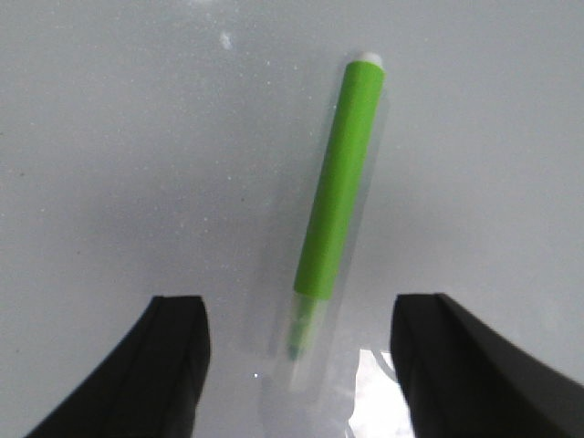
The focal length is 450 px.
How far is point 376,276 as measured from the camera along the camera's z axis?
18.4 cm

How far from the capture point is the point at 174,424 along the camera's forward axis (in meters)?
0.079

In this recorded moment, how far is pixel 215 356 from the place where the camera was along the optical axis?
0.186 m

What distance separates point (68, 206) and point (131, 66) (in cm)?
6.5

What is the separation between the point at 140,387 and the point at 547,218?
167 mm

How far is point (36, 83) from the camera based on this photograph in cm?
19.4

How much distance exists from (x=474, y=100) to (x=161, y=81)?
0.131m

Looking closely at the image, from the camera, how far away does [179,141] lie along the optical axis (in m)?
0.190

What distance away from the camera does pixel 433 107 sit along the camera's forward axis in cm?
18.6

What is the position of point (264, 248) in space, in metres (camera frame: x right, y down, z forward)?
(-0.010, 0.017, 0.187)

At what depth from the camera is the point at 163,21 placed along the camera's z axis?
0.193 m

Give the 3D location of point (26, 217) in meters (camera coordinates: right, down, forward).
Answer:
(-0.111, 0.004, 0.192)

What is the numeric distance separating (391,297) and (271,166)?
0.073 meters

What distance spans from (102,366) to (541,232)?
0.168m

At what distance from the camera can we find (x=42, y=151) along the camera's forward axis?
0.193m

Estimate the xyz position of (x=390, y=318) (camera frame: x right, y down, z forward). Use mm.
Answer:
(41, 45, 183)

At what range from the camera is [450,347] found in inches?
3.59

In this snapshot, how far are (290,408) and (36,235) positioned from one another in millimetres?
128
